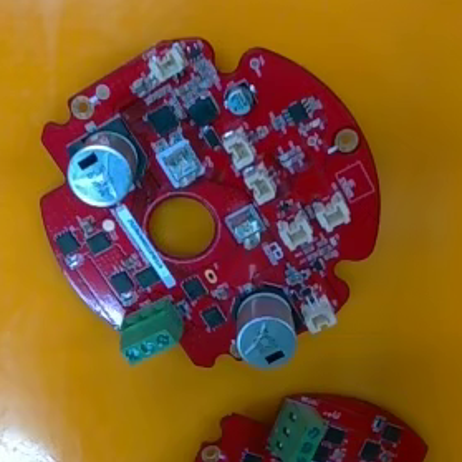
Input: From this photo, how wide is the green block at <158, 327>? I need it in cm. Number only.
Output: 1.9
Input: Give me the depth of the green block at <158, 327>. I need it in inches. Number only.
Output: 7.1
